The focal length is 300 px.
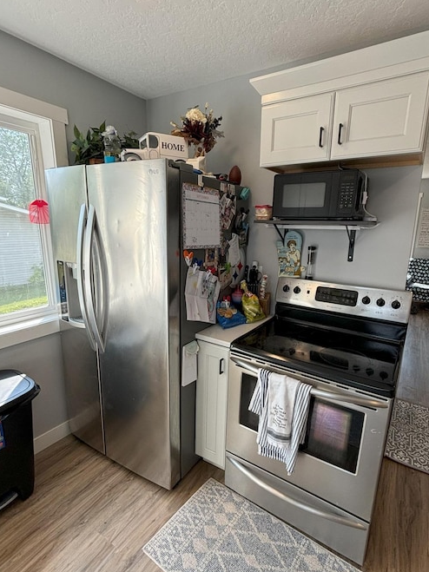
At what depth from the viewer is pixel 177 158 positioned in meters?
1.79

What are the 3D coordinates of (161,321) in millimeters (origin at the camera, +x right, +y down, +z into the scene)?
(-273, 189, 1579)

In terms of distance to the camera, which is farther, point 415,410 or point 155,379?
point 415,410

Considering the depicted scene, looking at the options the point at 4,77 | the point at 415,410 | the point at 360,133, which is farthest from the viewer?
the point at 415,410

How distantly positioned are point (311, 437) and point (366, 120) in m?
1.54

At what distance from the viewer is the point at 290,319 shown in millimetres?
2048

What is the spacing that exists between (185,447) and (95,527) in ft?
1.94

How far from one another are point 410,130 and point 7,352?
2.50m

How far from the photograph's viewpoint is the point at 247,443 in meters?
1.64

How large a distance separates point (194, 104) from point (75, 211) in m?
1.28

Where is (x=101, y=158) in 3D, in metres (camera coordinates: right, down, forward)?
(-0.68, -0.77, 1.91)

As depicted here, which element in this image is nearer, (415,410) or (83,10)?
(83,10)

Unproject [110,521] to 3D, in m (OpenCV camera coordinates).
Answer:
(-0.56, 1.27, 1.61)

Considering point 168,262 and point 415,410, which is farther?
point 415,410

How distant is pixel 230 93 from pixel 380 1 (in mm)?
1032

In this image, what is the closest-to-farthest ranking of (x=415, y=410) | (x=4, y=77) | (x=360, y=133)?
(x=360, y=133), (x=4, y=77), (x=415, y=410)

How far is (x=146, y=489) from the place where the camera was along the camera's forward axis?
5.93 ft

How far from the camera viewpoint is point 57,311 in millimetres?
2195

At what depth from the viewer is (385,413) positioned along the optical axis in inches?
46.5

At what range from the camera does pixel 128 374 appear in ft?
5.75

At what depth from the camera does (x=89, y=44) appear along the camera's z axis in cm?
184

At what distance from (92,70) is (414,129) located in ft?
6.70

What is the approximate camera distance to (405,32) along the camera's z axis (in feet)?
5.23
